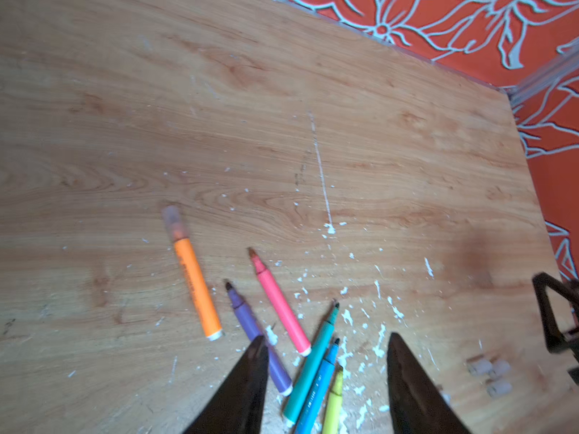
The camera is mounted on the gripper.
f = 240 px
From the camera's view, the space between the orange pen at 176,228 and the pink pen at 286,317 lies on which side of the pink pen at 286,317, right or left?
Left
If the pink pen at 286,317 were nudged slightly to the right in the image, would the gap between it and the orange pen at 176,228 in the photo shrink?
No
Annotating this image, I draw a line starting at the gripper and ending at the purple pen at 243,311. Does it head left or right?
Left
